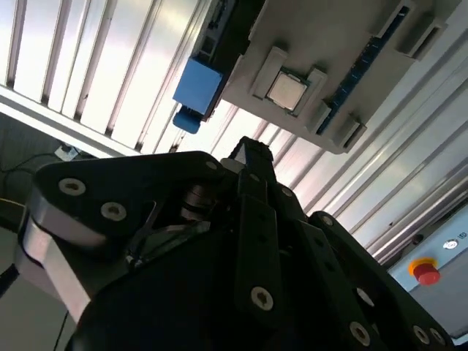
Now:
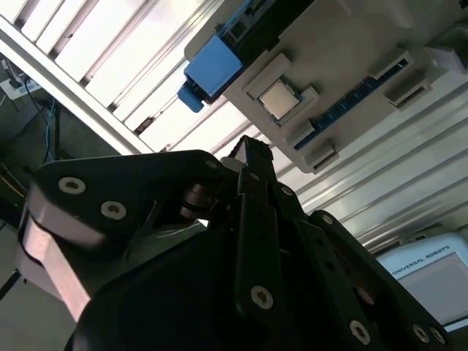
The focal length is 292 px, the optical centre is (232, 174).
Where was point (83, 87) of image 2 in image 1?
[109, 137]
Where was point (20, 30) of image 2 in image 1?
[46, 106]
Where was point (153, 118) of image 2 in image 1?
[177, 145]
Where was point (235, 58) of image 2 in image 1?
[214, 72]
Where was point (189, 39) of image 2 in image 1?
[185, 63]
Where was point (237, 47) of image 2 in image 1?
[212, 61]
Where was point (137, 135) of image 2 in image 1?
hidden
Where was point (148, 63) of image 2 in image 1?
[156, 97]
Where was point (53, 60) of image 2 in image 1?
[79, 121]
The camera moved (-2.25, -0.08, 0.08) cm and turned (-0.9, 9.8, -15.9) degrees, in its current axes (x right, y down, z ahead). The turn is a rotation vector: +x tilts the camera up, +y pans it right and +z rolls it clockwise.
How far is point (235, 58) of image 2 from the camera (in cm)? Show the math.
In image 1: (214, 72)
Lens distortion: small
Corrected for the turn = (214, 72) rotated by (0.9, -9.8, 15.9) degrees = (194, 57)
Disparity in x = 194 − 235 = -41 px
Pixels from centre = 194 − 232 = -38 px
Depth = (focal length × move right − pixels from centre × move ahead) / disparity = (292 × (-2.25) − (-38) × 0.08) / (-41) = (-657 − (-3.04)) / (-41) = -653.96 / (-41) = 16.0 cm
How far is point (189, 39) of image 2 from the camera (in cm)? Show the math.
In image 1: (185, 63)
Lens distortion: small
Corrected for the turn = (185, 63) rotated by (0.9, -9.8, 15.9) degrees = (167, 38)
Disparity in x = 167 − 189 = -22 px
Pixels from centre = 167 − 232 = -65 px
Depth = (focal length × move right − pixels from centre × move ahead) / disparity = (292 × (-2.25) − (-65) × 0.08) / (-22) = (-657 − (-5.2)) / (-22) = -651.8 / (-22) = 29.6 cm
